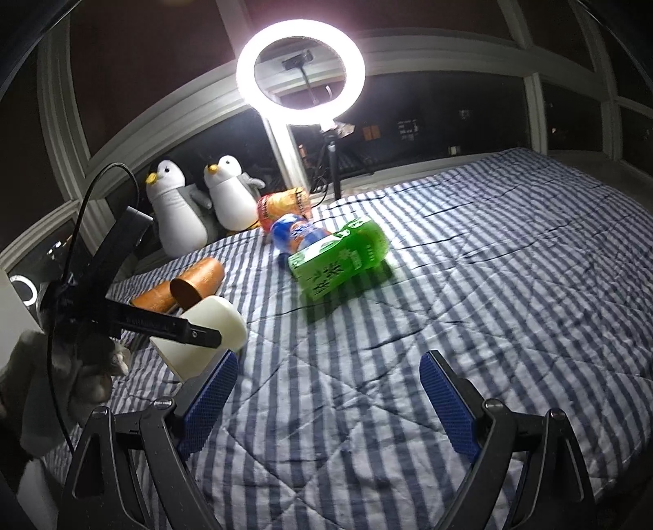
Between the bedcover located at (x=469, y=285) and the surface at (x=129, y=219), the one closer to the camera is the surface at (x=129, y=219).
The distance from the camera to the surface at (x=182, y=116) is 467 millimeters.
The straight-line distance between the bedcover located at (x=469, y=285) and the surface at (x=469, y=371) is 111 millimeters.
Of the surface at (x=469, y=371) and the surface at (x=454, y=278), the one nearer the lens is the surface at (x=469, y=371).
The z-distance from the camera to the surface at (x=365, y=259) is 304 millimeters.
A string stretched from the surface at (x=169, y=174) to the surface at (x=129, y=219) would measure 493 millimeters.
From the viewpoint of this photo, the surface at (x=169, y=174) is 507 millimeters away.
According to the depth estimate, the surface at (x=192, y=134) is 536 millimeters from the camera.
